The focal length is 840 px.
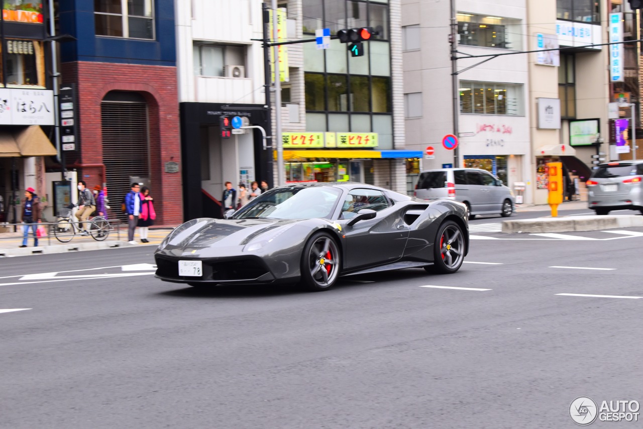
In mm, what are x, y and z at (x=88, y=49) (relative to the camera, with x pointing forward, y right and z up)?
(28547, -7939, 5615)

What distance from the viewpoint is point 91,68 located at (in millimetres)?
28578

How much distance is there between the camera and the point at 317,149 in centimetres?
3512

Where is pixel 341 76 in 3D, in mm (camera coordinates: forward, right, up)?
(36312, 859, 5990)

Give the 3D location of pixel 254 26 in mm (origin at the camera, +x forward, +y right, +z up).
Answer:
(33188, -2653, 7422)

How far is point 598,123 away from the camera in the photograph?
51719 millimetres

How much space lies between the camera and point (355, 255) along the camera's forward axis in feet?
33.2

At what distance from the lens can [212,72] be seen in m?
32.3

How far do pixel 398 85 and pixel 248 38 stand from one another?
29.5ft

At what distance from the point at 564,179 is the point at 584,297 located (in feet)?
128

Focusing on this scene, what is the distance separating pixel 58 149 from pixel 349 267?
20557 millimetres

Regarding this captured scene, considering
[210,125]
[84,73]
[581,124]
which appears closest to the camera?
[84,73]

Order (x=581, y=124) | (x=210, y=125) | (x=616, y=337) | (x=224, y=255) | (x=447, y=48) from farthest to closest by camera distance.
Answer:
(x=581, y=124) → (x=447, y=48) → (x=210, y=125) → (x=224, y=255) → (x=616, y=337)

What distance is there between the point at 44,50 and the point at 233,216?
1999cm

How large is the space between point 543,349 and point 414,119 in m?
36.7

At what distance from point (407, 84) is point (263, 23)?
18009 millimetres

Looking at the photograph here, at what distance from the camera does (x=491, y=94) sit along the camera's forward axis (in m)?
44.0

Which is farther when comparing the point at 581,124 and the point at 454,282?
the point at 581,124

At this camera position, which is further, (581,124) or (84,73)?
(581,124)

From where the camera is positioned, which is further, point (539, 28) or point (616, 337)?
point (539, 28)

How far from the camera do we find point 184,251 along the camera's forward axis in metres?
9.29

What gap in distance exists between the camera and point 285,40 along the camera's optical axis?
111 feet

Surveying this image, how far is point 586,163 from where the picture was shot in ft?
175
